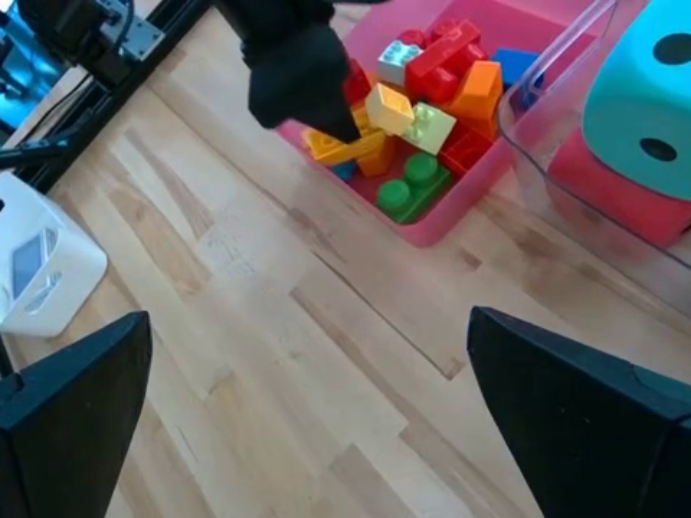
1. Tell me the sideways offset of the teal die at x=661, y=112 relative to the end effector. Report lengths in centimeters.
The off-center distance of the teal die at x=661, y=112 from the gripper centerline is 16.5 cm right.
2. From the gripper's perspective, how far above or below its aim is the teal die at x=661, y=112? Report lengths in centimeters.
Looking through the wrist camera, the vertical separation between the gripper's forward line and the teal die at x=661, y=112 is 4.4 cm up.
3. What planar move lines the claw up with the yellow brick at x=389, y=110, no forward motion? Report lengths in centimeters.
The alignment correction needed for the yellow brick at x=389, y=110 in the gripper frame is 7.7 cm right and 3.5 cm up.
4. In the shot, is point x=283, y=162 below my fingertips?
No.
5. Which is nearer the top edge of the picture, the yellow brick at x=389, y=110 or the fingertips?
The yellow brick at x=389, y=110 is closer to the top edge than the fingertips.
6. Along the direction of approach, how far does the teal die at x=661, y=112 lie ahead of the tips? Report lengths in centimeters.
Along the tool axis, the teal die at x=661, y=112 sits beyond the tool tip by 12.6 cm.
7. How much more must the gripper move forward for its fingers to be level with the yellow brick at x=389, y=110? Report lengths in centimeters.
The approach-axis offset between the TCP and the yellow brick at x=389, y=110 is 29.3 cm.
